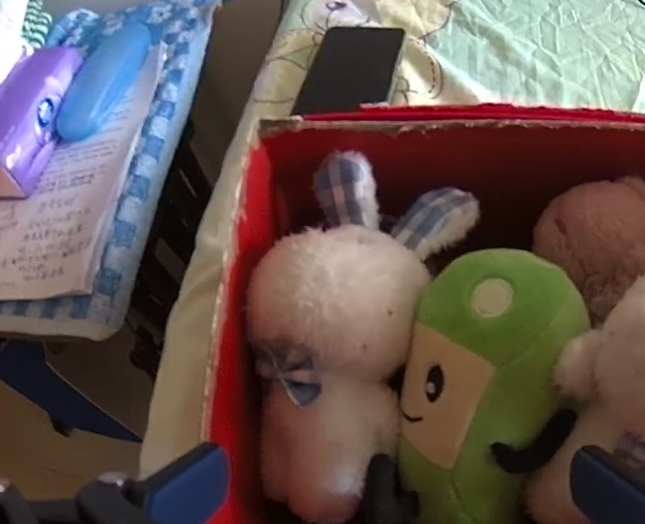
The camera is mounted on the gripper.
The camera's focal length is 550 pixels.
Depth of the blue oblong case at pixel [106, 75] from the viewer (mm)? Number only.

482

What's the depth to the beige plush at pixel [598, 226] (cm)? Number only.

21.6

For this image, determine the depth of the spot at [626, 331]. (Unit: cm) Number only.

14.0

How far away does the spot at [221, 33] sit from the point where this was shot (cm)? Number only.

72.0

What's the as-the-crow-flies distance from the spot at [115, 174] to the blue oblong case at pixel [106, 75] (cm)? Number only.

11.9

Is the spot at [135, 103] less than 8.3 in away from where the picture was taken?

no

